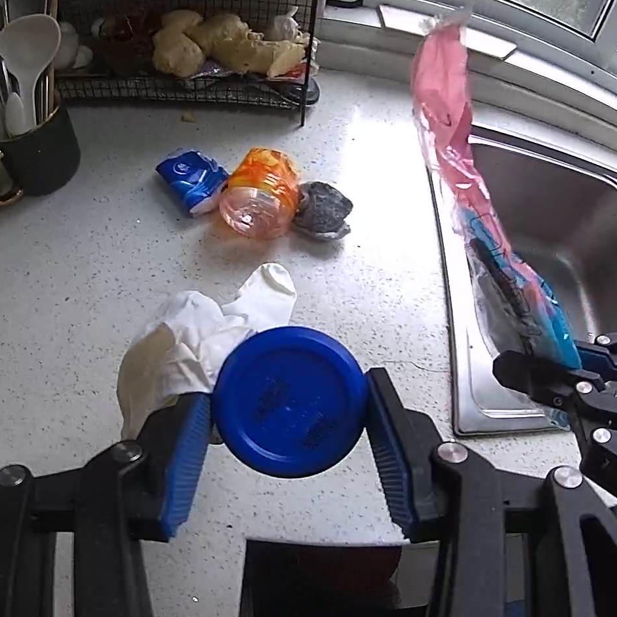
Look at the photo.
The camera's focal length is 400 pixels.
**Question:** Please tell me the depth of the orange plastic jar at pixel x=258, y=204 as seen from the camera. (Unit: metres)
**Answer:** 0.301 metres

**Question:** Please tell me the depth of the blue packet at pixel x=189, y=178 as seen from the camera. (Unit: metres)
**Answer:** 0.347 metres

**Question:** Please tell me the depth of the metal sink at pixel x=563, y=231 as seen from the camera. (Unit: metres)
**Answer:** 0.566 metres

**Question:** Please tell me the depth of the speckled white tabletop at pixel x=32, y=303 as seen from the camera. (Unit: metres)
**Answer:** 0.293 metres

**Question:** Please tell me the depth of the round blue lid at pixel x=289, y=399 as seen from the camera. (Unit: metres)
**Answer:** 0.096 metres

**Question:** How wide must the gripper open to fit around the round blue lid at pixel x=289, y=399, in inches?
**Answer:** 1.6 inches

